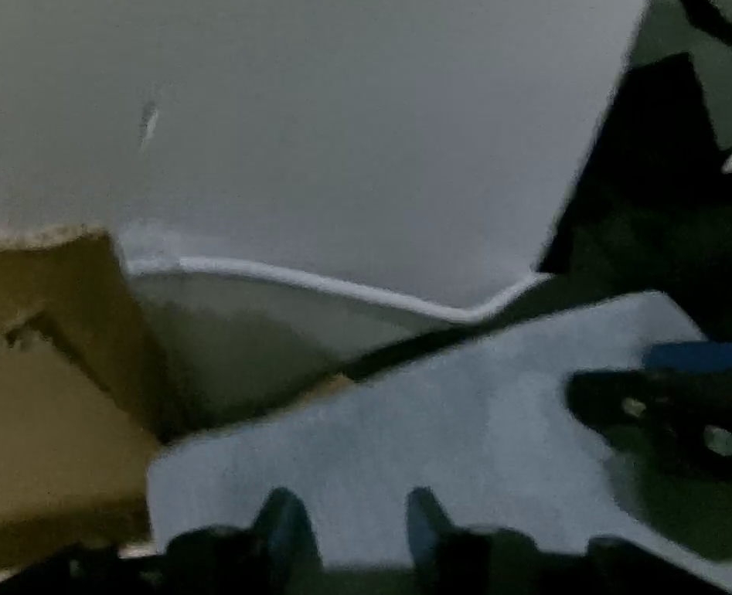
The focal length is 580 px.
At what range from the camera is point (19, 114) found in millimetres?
151

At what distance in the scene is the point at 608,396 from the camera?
0.573 ft

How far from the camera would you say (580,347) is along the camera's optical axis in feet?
0.662

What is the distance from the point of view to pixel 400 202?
254 millimetres

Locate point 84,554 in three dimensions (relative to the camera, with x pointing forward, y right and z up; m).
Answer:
(0.084, -0.049, -0.043)

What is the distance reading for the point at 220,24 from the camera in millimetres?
160

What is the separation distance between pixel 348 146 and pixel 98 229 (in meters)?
0.104

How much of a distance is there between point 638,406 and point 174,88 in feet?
0.579

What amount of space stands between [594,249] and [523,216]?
2.22 inches

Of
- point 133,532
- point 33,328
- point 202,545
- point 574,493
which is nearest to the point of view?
point 202,545

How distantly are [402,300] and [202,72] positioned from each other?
14.6 centimetres

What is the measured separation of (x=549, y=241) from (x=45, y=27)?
279 mm

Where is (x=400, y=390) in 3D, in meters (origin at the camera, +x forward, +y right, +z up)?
(0.181, 0.011, -0.029)

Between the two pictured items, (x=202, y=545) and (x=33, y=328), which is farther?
(x=33, y=328)

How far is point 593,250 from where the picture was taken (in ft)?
1.045

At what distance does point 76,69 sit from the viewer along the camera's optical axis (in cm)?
15.0

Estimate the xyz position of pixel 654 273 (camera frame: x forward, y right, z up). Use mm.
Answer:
(316, 172, 18)

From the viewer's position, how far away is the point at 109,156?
178 mm

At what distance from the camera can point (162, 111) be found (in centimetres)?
17.5

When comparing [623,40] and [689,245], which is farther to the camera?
[689,245]

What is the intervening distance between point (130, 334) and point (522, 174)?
0.192m

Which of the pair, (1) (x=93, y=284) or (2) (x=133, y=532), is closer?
(1) (x=93, y=284)

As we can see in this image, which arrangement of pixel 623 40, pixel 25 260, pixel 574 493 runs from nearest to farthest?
pixel 25 260 → pixel 574 493 → pixel 623 40
